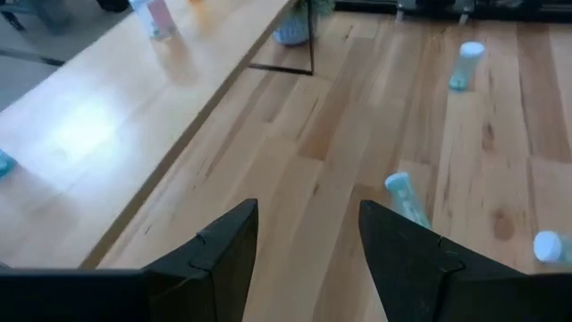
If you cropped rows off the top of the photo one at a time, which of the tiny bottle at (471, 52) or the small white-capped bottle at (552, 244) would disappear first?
the tiny bottle
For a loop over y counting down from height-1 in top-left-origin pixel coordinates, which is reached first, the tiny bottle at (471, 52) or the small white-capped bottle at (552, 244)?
the small white-capped bottle
